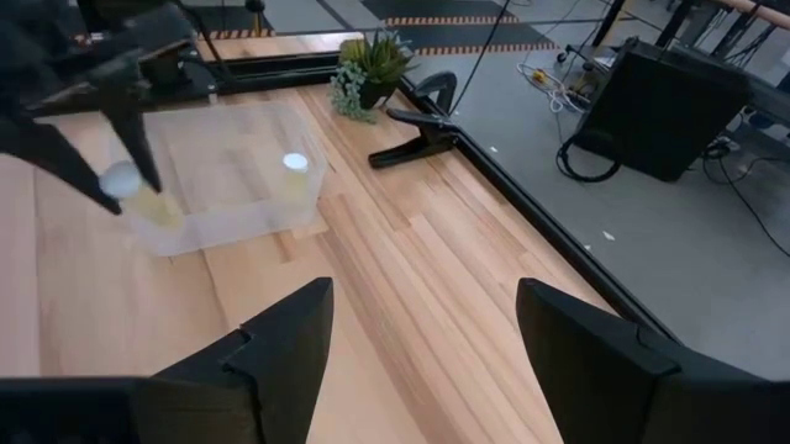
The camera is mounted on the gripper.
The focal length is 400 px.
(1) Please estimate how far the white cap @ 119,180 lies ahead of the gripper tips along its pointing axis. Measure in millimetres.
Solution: Approximately 166 mm.
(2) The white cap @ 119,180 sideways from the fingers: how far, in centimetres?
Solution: 19.6 cm to the left, roughly.
